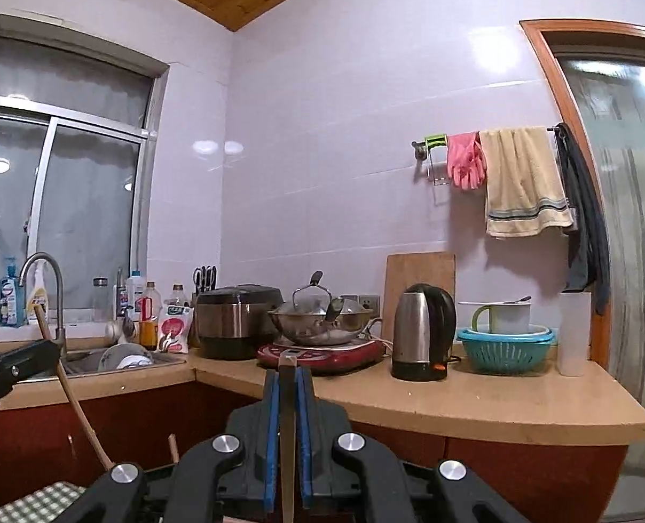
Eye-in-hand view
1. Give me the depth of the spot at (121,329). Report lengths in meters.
1.095 meters
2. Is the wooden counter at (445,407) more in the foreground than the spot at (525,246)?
yes
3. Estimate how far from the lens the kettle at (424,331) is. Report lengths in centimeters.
75.1 centimeters
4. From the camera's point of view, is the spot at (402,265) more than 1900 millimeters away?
no
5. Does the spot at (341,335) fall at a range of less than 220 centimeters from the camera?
yes
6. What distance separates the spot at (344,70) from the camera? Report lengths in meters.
1.384 meters
